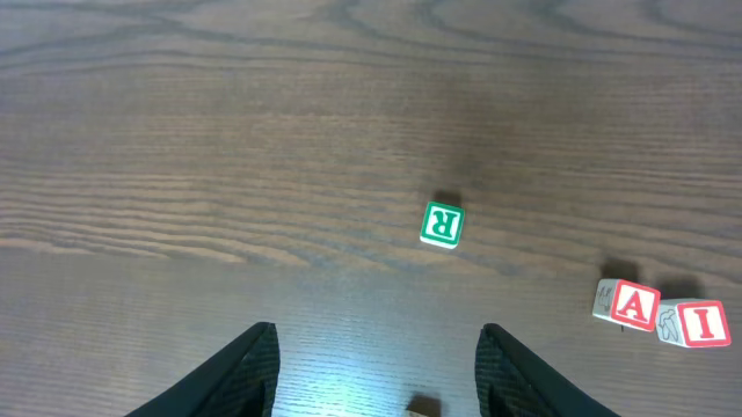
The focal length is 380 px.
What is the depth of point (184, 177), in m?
0.362
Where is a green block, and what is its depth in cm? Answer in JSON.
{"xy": [444, 216], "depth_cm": 29.5}
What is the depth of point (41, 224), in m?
0.372
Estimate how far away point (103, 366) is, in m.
0.337
